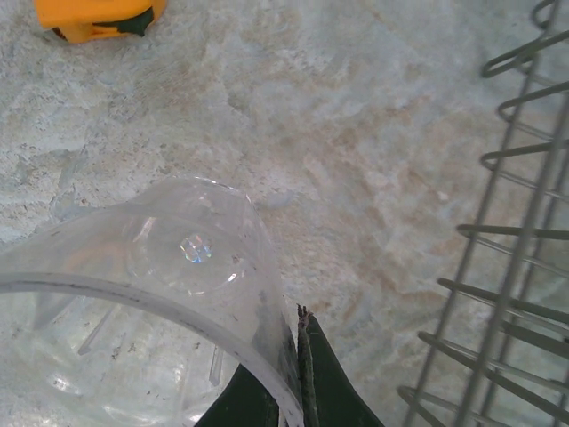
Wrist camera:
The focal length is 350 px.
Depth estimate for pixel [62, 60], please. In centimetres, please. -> 16.3 centimetres
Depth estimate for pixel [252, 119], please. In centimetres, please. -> 18.8 centimetres
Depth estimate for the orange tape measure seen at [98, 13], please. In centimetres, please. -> 14.9 centimetres
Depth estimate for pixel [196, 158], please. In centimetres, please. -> 18.0 centimetres
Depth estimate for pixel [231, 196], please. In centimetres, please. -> 18.4 centimetres
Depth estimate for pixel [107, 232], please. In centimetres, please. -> 16.5 centimetres
